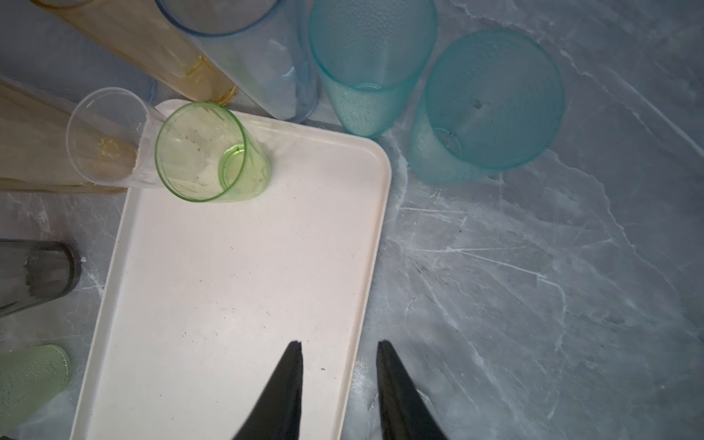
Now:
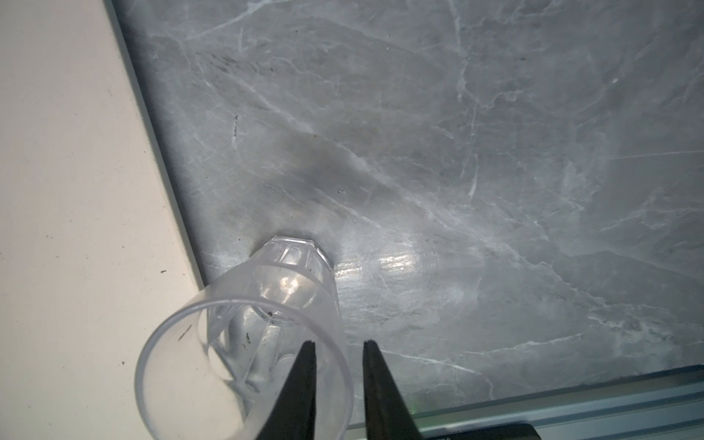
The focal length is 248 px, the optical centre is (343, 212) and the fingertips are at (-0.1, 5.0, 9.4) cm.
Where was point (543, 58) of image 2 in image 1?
[616, 351]
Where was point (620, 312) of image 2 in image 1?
out of view
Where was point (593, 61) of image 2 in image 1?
[649, 368]
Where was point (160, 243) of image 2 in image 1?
[331, 352]
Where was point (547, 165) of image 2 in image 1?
[608, 423]
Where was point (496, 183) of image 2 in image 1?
[568, 418]
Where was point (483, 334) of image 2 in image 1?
out of view
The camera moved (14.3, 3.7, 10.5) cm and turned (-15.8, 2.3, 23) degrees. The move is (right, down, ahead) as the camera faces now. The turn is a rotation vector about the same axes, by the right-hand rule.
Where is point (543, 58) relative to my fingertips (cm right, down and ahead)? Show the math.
In image 1: (616, 351)
Lens distortion: small, but non-square pixels can throw off triangulation
Depth ≈ 15.3 cm
Right of the camera ≈ 12.4 cm
Down from the camera ≈ -9.0 cm
Offset = (right, down, depth) − fingertips = (12.4, -9.0, 15.3) − (-0.1, 5.0, 9.4) = (12.5, -14.0, 5.9) cm
Between the fingers? no
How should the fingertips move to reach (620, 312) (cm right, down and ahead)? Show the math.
In image 1: out of view, so can't triangulate
Depth ≈ 19.3 cm
Right of the camera ≈ 21.7 cm
Down from the camera ≈ 7.3 cm
Offset = (right, down, depth) − fingertips = (21.7, 7.3, 19.3) − (-0.1, 5.0, 9.4) = (21.8, 2.3, 9.9) cm
Between the fingers? no
